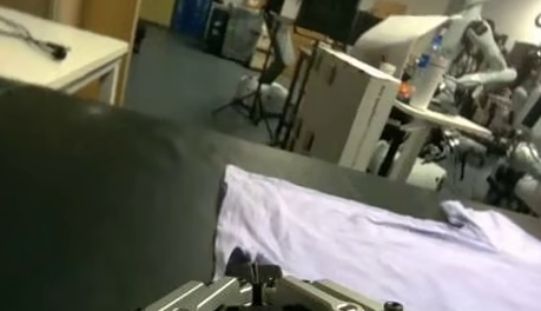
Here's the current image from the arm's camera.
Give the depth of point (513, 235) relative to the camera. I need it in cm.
59.0

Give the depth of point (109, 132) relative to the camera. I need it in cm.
50.2

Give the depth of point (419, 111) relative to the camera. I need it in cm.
144.2

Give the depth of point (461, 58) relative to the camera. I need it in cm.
281.1

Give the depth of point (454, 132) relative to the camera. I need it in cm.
228.8

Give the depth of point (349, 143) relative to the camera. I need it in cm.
139.4

